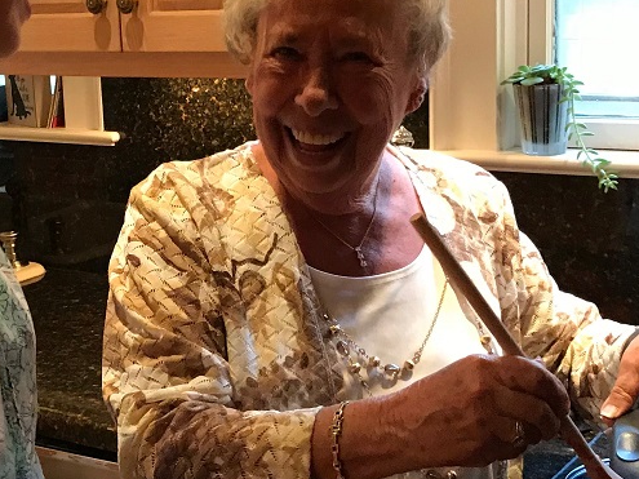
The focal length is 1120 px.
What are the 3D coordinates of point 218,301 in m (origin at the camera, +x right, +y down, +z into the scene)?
(-0.11, 0.06, 1.18)

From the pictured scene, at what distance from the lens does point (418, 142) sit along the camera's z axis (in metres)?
2.12

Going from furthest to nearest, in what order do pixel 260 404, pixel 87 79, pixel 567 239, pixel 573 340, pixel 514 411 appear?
pixel 87 79 > pixel 567 239 > pixel 573 340 > pixel 260 404 > pixel 514 411

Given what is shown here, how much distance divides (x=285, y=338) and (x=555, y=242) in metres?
0.93

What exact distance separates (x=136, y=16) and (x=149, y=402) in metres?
1.02

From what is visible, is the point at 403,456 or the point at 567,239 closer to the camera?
the point at 403,456

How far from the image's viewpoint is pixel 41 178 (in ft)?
8.25

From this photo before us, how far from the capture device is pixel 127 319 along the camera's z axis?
1136 millimetres

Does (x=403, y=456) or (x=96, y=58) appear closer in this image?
(x=403, y=456)

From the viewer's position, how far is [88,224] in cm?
248

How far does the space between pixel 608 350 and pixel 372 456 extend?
42cm

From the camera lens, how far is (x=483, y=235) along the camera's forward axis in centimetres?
138

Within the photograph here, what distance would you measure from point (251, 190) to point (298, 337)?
0.18 m

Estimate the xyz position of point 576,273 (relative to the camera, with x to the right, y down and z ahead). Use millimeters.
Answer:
(438, 55, 1980)

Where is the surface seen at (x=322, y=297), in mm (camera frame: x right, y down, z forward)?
(2, 63, 1228)

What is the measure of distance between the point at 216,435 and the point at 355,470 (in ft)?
0.44

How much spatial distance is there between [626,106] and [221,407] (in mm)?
1241

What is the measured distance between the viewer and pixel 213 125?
7.48ft

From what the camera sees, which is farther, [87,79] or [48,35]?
[87,79]

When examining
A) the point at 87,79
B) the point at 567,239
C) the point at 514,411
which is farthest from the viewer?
the point at 87,79

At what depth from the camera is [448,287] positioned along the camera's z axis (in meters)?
1.33

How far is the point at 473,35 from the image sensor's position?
2.07m

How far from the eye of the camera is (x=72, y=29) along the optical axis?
1.99m
